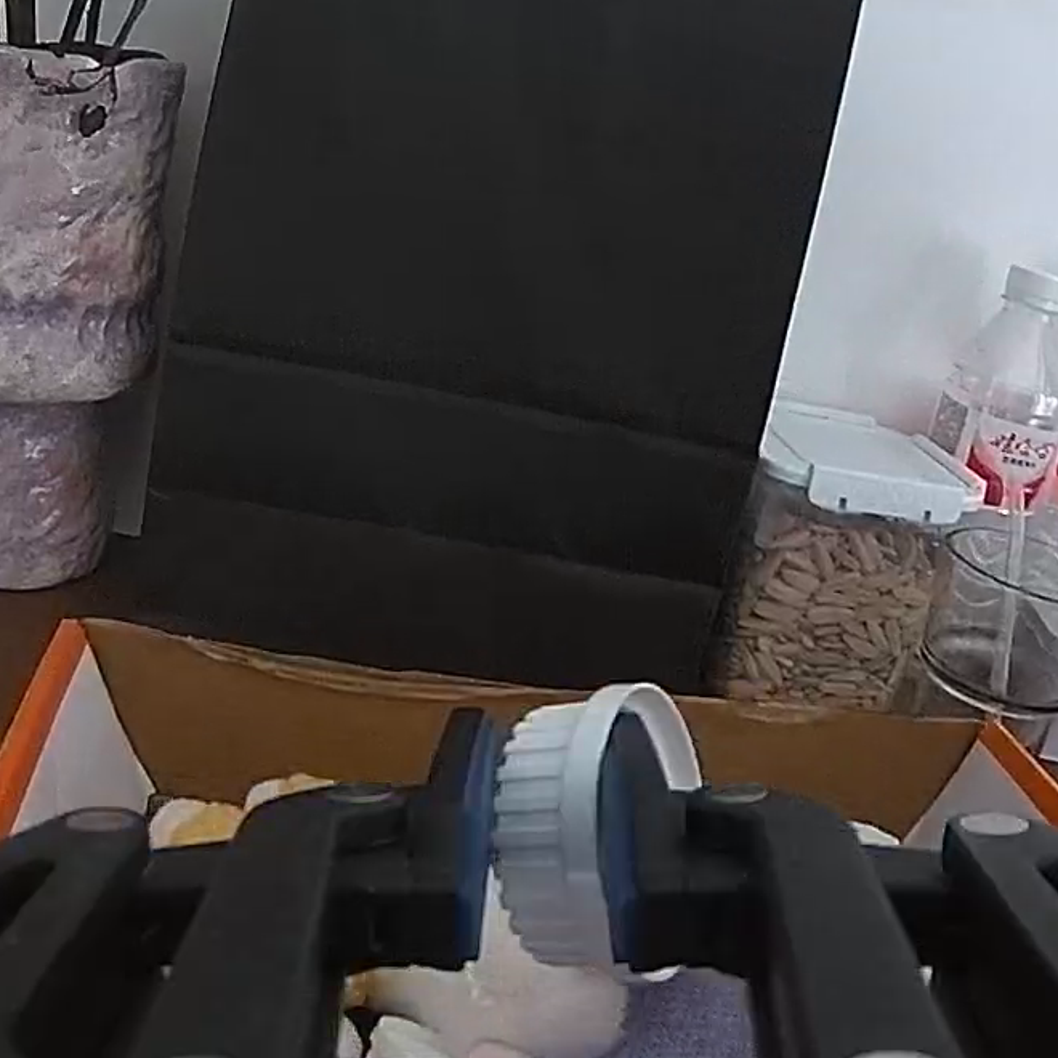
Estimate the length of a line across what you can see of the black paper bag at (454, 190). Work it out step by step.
Real span ≈ 25.0 cm
Endpoints: (208, 135), (801, 268)
Span in the image = √((801 - 208)² + (268 - 135)²) = 608 px
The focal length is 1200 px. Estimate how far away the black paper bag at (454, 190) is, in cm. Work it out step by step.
Distance = focal length · real span / span in the image = 1200 · 25.0 / 608 = 49.3 cm
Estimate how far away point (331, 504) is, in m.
0.507
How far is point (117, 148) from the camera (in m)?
0.464
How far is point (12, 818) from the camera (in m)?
0.266
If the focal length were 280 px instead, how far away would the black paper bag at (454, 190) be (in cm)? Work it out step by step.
Distance = focal length · real span / span in the image = 280 · 25.0 / 608 = 11.5 cm
